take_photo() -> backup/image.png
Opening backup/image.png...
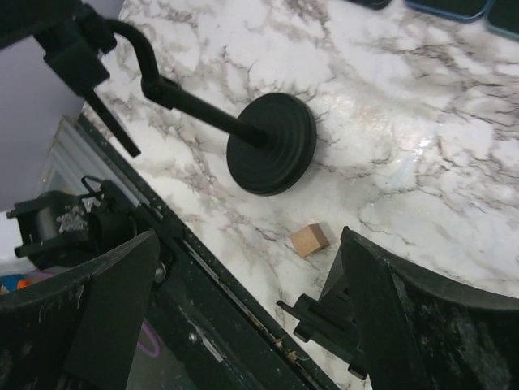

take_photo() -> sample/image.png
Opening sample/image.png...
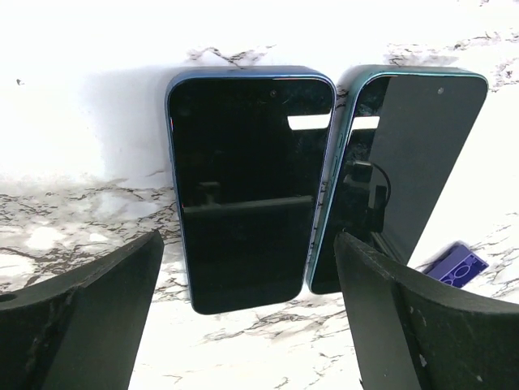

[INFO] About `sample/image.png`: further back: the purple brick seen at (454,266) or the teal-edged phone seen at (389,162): the purple brick
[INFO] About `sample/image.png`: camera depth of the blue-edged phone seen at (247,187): 150 millimeters
